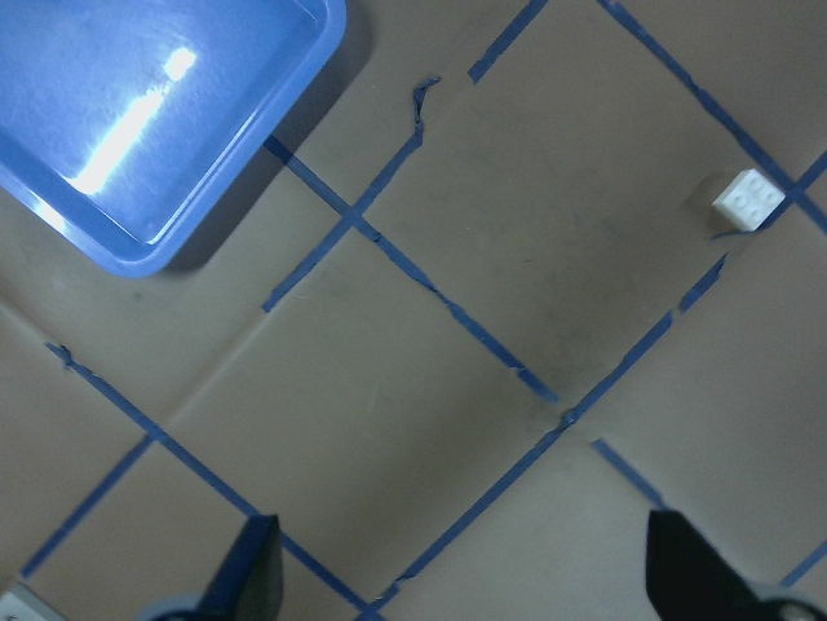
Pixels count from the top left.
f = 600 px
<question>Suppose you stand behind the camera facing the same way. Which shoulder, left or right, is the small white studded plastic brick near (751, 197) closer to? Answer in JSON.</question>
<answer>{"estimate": "right"}</answer>
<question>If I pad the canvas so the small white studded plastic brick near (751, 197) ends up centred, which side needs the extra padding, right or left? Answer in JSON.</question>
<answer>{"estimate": "right"}</answer>
